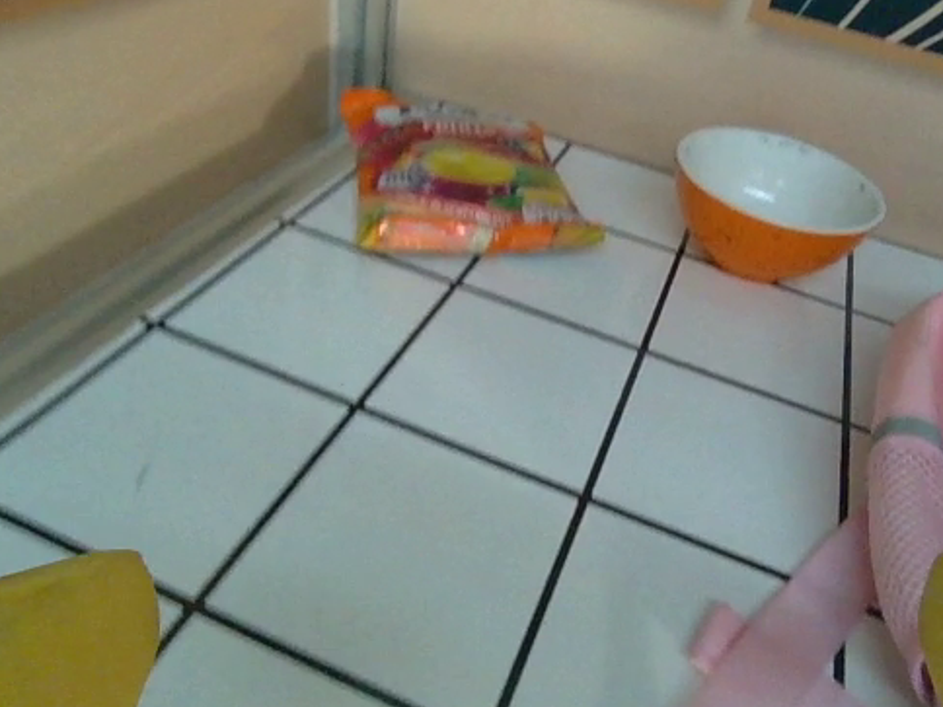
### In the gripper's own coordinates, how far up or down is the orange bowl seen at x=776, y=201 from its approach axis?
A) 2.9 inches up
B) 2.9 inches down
B) 2.9 inches down

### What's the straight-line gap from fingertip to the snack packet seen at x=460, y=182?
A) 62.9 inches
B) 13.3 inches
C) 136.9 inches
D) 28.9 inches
B) 13.3 inches

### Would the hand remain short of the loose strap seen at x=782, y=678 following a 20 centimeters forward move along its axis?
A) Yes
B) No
B) No

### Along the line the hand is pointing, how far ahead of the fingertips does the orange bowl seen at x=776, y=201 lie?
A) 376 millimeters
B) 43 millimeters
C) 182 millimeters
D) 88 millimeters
A) 376 millimeters

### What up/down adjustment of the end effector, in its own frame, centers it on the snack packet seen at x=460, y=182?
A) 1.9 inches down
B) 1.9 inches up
A) 1.9 inches down

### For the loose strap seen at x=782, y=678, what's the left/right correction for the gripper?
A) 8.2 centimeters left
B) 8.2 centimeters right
B) 8.2 centimeters right

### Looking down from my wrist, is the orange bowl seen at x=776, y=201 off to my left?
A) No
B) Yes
A) No

